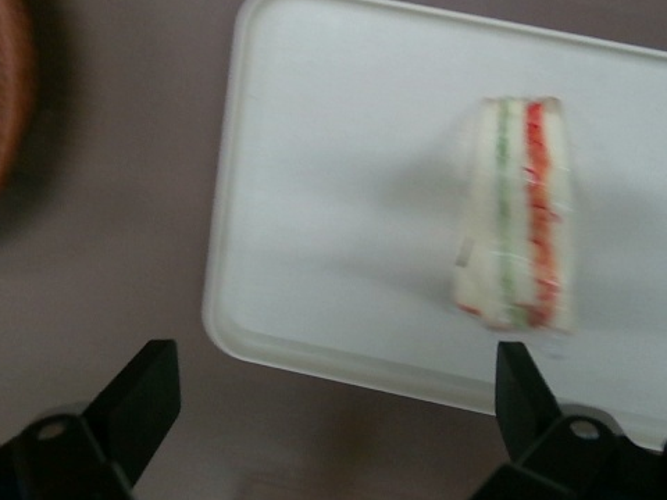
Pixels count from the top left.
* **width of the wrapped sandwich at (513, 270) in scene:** 0.059m
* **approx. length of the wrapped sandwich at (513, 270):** 0.142m
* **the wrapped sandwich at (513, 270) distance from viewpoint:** 0.290m
